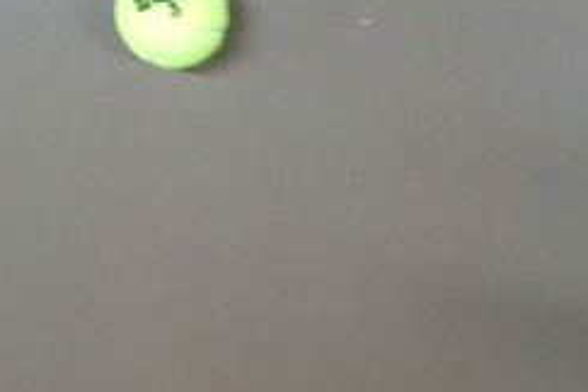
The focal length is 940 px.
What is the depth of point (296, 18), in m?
0.62
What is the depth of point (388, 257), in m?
0.65
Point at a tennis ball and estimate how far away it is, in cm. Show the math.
Location: (173, 3)
Endpoints: (114, 13), (228, 13)
Apparent size = 228 - 114 = 114 px
Actual size ≈ 6.9 cm
Depth = focal length × actual size / apparent size = 940 × 6.9 / 114 = 56.9 cm
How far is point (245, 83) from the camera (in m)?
0.63
